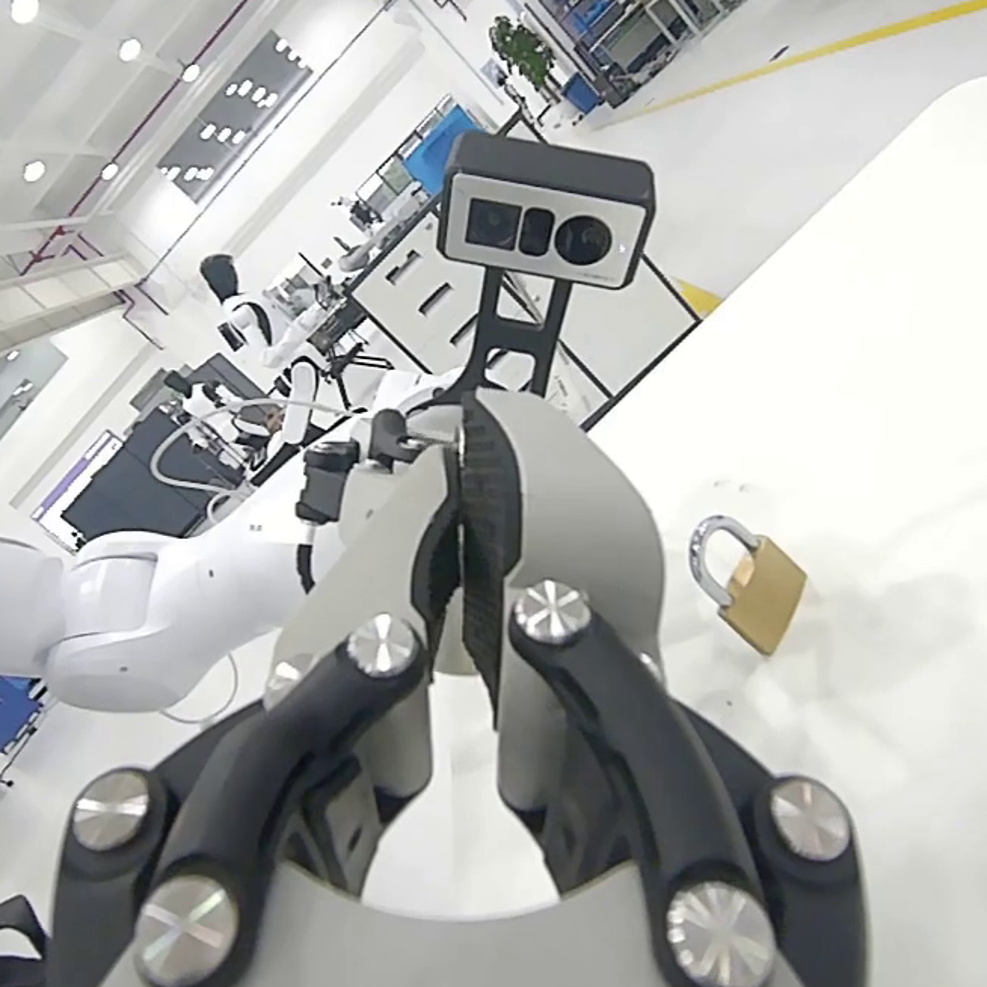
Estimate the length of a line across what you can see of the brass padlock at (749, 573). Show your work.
True span ~ 4.2 cm
Opposite edges: (717, 609), (776, 544)
Apparent span = sqrt((776 - 717)**2 + (609 - 544)**2) = 88 px
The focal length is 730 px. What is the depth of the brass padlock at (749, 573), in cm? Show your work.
Distance = focal length * true span / apparent span = 730 * 4.2 / 88 = 34.8 cm
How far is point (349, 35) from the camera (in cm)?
561.7
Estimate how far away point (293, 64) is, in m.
5.66
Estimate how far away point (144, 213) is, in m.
5.82
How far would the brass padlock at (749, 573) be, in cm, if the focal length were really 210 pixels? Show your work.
Distance = focal length * true span / apparent span = 210 * 4.2 / 88 = 10.0 cm
